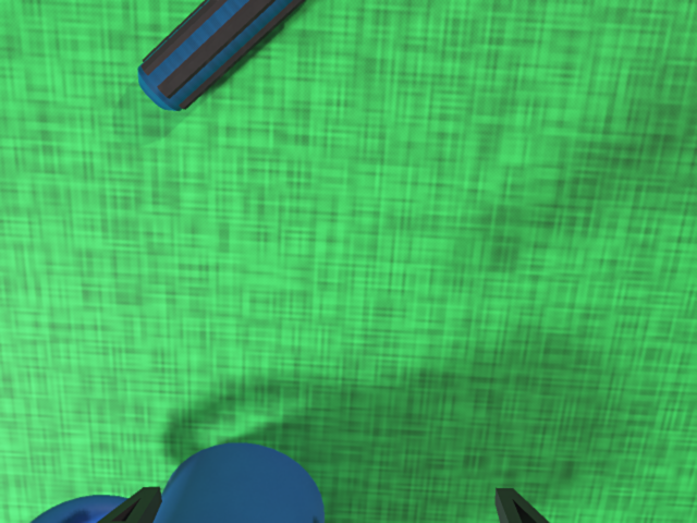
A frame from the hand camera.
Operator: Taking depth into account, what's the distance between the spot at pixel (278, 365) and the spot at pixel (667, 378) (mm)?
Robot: 151
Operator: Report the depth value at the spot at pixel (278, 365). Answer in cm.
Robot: 21.8
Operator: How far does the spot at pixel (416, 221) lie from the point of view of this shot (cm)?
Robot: 20.2
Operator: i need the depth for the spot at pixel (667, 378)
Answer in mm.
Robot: 218
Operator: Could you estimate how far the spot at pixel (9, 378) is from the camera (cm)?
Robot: 22.1
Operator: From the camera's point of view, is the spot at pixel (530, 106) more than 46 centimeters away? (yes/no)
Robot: no
